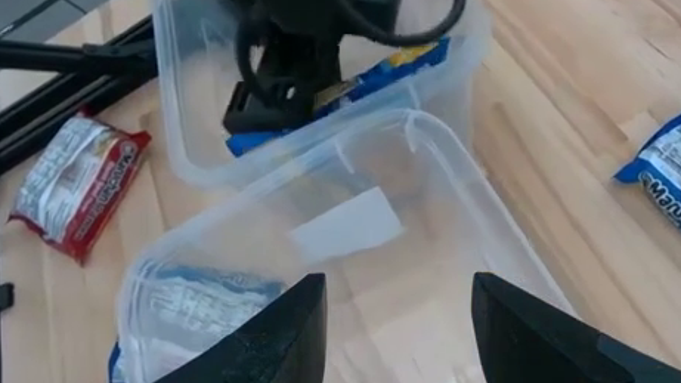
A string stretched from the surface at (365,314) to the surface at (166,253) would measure 156 mm.
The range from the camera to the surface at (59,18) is 2262 mm.
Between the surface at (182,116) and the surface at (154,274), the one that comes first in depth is the surface at (154,274).
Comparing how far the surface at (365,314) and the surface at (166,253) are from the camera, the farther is the surface at (365,314).
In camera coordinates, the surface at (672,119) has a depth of 309 mm.
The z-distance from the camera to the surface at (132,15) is 619 mm.
